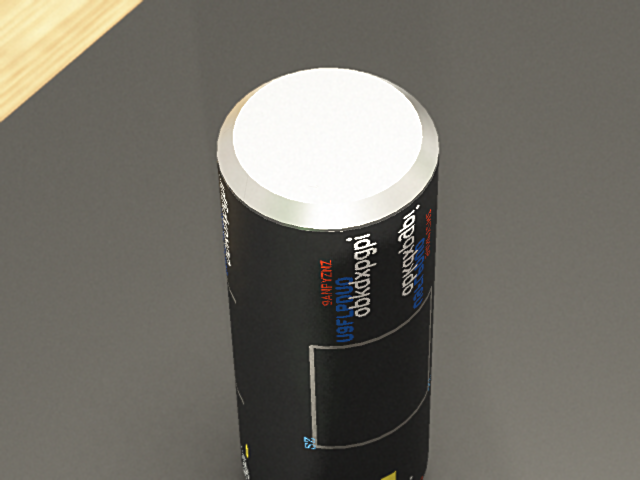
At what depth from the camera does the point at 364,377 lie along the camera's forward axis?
52.2 centimetres

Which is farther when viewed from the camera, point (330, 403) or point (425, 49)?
point (425, 49)

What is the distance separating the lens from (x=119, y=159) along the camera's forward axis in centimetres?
67.3

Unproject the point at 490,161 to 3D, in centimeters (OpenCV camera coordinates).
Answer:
(5.5, -2.5, 67.0)

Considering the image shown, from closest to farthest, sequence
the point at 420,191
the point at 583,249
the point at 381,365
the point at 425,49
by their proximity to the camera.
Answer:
the point at 420,191
the point at 381,365
the point at 583,249
the point at 425,49

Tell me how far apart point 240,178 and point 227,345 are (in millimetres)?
144

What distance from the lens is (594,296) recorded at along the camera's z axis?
63.2 cm

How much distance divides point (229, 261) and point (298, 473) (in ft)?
0.24

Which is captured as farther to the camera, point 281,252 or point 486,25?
point 486,25

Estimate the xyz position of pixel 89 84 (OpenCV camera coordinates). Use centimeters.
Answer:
(-7.7, -5.2, 69.7)

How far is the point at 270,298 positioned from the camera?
503 mm

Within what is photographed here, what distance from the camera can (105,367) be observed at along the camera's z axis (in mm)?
617

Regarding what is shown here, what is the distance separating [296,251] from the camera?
48.6 cm

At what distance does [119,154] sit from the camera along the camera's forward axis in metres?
0.68

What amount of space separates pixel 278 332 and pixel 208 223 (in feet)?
0.48

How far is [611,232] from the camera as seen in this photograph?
0.65 m

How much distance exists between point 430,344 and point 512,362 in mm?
79
